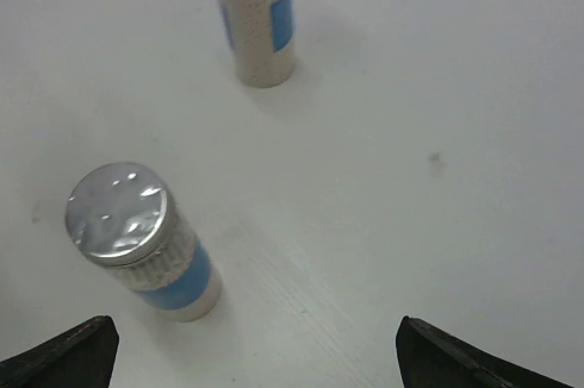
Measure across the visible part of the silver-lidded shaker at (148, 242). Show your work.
Physical size ≈ 5.0 cm
Opposite edges: (107, 270), (184, 219)
Apparent size = sqrt((184 - 107)^2 + (270 - 219)^2) = 92 px
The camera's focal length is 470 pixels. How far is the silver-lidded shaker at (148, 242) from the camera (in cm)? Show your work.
Depth = focal length * physical size / apparent size = 470 * 5.0 / 92 = 25.5 cm
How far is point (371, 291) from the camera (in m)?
0.364
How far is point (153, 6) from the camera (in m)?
0.487
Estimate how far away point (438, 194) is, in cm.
38.3
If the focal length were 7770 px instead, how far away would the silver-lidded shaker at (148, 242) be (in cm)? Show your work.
Depth = focal length * physical size / apparent size = 7770 * 5.0 / 92 = 422.3 cm
